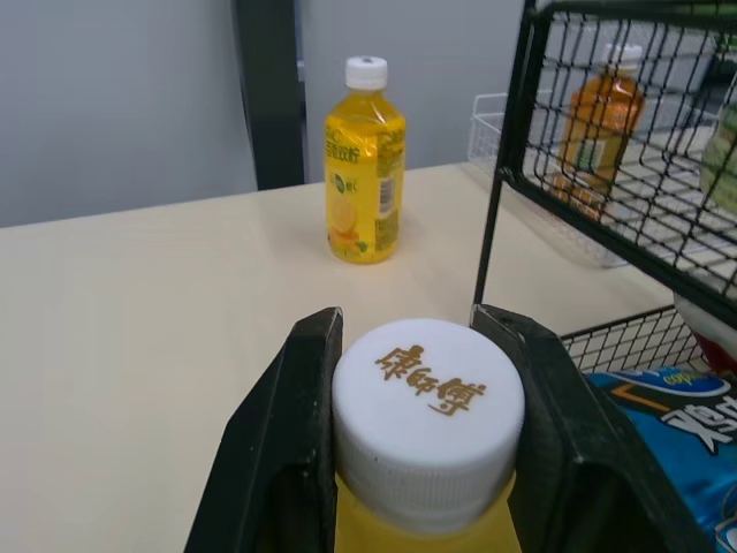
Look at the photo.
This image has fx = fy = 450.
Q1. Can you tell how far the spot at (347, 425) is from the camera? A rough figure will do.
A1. The depth is 67 millimeters.

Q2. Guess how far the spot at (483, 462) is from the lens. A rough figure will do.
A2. It's about 62 millimeters away.

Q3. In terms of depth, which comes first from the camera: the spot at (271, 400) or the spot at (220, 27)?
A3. The spot at (271, 400) is nearer.

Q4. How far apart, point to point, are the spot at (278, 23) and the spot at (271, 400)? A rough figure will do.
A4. Just about 582 millimeters.

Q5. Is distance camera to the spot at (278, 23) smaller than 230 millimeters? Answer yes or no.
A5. No.

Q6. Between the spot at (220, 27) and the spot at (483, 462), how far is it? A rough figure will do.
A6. The distance is about 610 millimeters.

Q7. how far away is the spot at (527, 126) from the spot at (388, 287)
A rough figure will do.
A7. About 216 millimeters.

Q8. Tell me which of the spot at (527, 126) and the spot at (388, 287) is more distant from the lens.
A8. Farther: the spot at (388, 287)

